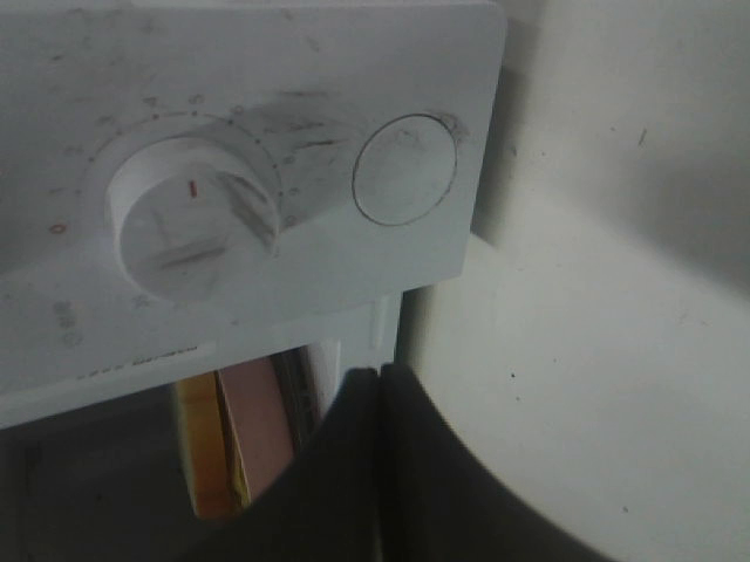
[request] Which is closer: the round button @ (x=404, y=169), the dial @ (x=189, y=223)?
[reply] dial
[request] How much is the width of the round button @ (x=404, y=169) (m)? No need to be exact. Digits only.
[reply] 0.03
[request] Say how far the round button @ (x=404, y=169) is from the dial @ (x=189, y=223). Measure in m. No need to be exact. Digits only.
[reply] 0.07
